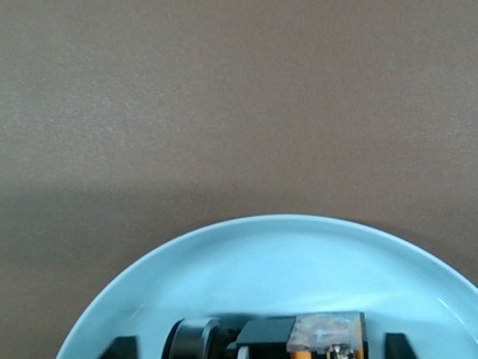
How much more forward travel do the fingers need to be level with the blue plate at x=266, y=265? Roughly 0.7 centimetres.
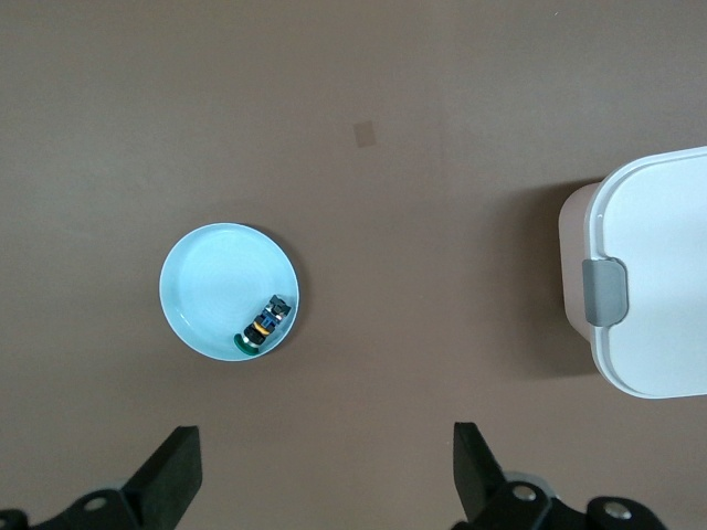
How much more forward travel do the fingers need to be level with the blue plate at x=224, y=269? Roughly 40.8 centimetres.
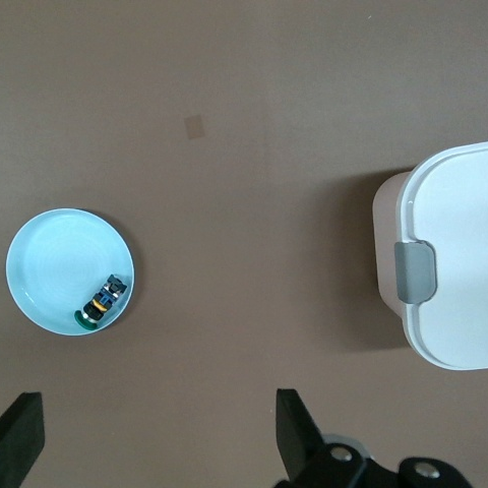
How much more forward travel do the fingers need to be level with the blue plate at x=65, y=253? Roughly 40.9 centimetres.
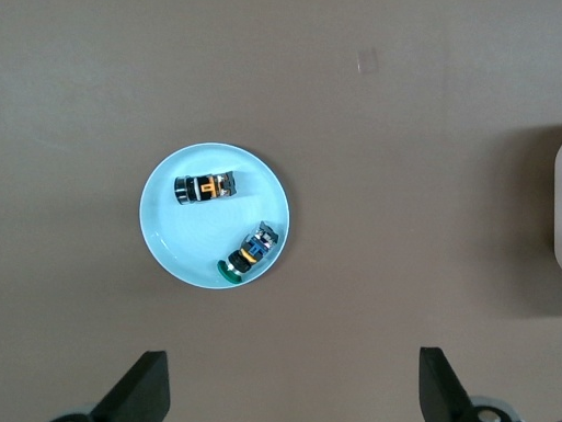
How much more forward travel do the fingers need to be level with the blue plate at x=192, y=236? Roughly 38.0 centimetres.
